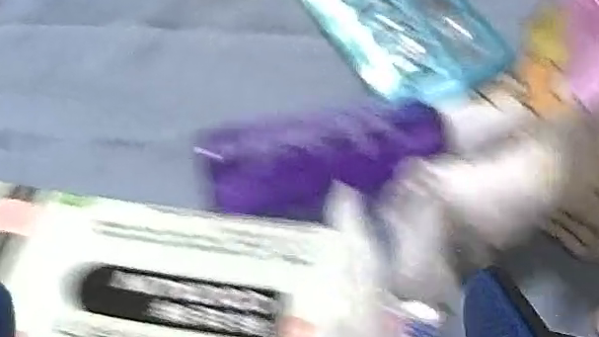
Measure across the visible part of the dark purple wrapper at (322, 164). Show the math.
Physical span ≈ 8.8 cm
Opposite edges: (206, 182), (448, 146)
Span in the image = sqrt((448 - 206)^2 + (182 - 146)^2) = 245 px
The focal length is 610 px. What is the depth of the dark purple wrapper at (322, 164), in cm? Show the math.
Depth = focal length * physical span / span in the image = 610 * 8.8 / 245 = 21.9 cm
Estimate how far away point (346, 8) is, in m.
0.266
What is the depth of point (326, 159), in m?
0.204
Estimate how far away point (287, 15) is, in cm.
26.7
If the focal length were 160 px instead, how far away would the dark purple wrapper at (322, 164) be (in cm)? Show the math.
Depth = focal length * physical span / span in the image = 160 * 8.8 / 245 = 5.7 cm
